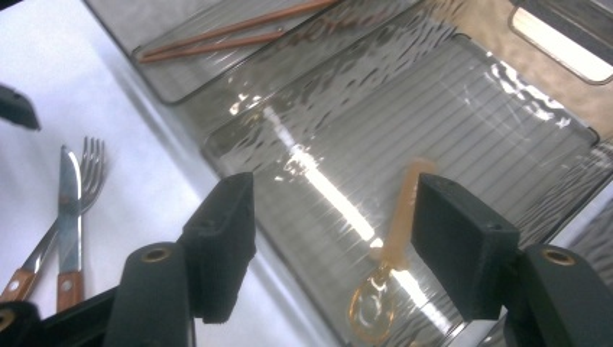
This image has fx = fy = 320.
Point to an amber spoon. (386, 278)
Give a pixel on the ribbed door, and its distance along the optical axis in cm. no ribbed door in this image
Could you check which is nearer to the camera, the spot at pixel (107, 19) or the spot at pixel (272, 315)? spot at pixel (272, 315)
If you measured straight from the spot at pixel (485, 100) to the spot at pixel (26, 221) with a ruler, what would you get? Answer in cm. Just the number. 38.4
